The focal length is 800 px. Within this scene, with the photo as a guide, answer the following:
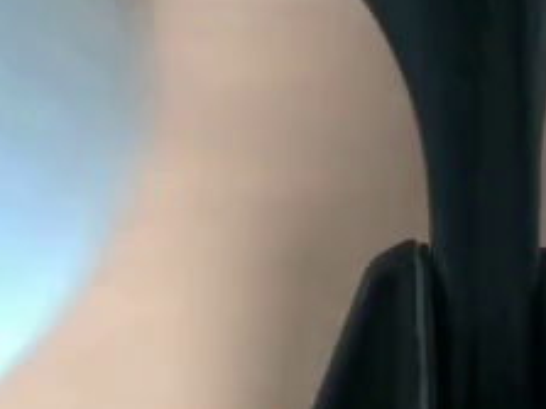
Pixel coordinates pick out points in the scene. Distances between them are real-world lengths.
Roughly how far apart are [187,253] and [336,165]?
0.155 feet

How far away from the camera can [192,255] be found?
0.226 metres

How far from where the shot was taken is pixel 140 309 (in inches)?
8.84

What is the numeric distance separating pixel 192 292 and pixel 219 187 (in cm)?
3.0

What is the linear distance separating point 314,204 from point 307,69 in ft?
0.132

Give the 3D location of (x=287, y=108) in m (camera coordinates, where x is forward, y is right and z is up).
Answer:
(0.232, 0.005, 0.027)

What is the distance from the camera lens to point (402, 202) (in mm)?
213

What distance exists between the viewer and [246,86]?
0.237 m

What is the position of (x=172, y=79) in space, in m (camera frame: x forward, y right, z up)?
(0.242, -0.028, 0.035)

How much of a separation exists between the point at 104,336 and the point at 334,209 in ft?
0.233

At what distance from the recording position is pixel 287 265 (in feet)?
0.712

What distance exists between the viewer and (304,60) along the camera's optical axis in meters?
0.235

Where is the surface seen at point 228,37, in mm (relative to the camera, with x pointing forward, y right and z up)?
(243, -12, 47)

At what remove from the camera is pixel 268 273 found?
0.218 m

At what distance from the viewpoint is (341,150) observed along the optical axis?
8.79 inches

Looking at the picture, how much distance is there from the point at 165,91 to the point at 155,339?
2.80 inches

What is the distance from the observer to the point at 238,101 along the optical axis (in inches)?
9.31
